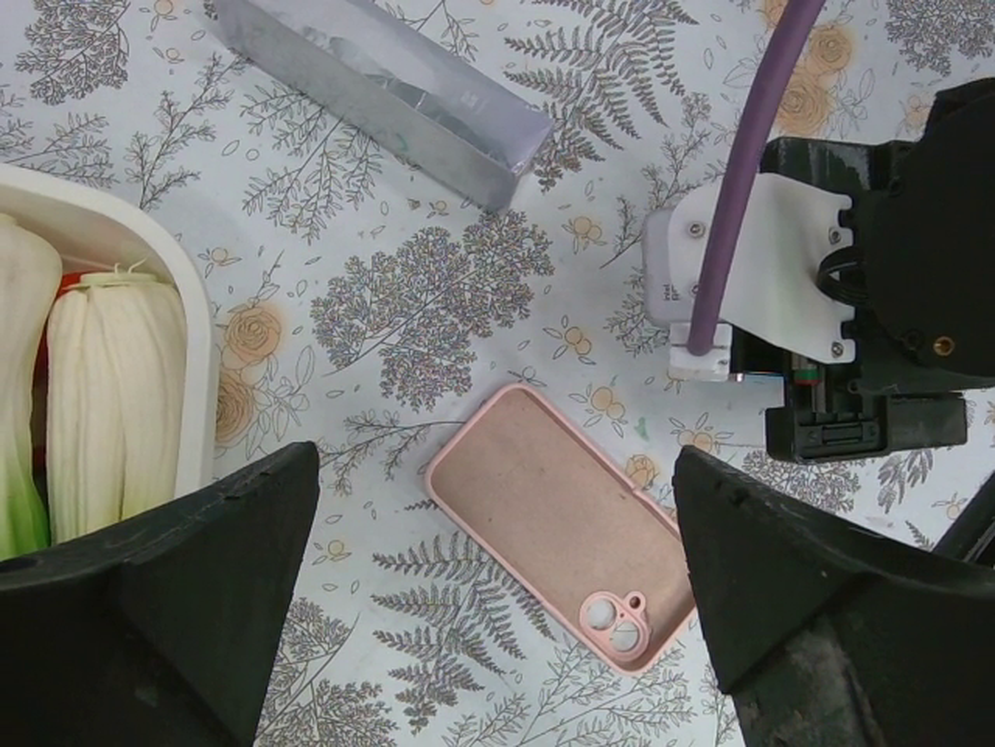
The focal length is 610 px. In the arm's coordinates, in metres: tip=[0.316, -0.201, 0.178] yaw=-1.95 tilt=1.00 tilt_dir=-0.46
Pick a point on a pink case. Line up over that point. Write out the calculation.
Pink case: pixel (520, 478)
Where the gripper would land: (457, 456)
Error right in the picture ~ 0.032 m
Error up in the picture ~ -0.011 m
Picture right, in the arm's axes = (cos(yaw), sin(yaw)) = (cos(-1.95), sin(-1.95)) = (-0.370, -0.929)
Picture up, in the arm's axes = (-sin(yaw), cos(yaw)) = (0.929, -0.370)
Move = error right * picture right + error up * picture up = 0.032 * (-0.370, -0.929) + (-0.011) * (0.929, -0.370) = (-0.022, -0.026) m
New position = tip + move = (0.316, -0.201) + (-0.022, -0.026) = (0.294, -0.227) m
Distance to move = sqrt((-0.022)**2 + (-0.026)**2) = 0.034 m
Lined up already (within 0.02 m)? 0.034 >= 0.02, so no
